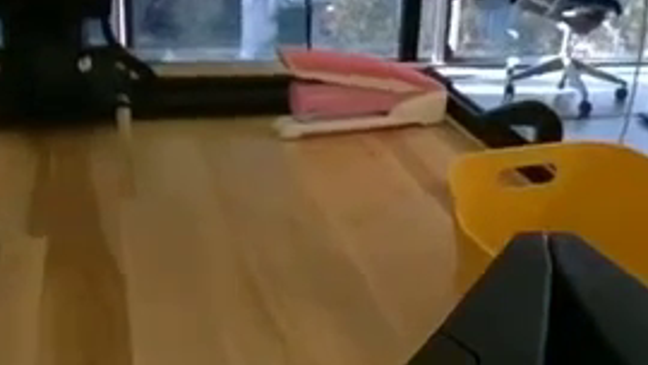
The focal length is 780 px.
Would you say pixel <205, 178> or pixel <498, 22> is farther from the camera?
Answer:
pixel <498, 22>
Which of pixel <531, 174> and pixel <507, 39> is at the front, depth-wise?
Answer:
pixel <531, 174>
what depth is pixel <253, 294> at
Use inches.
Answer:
18.8
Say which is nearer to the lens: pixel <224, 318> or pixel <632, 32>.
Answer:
pixel <224, 318>
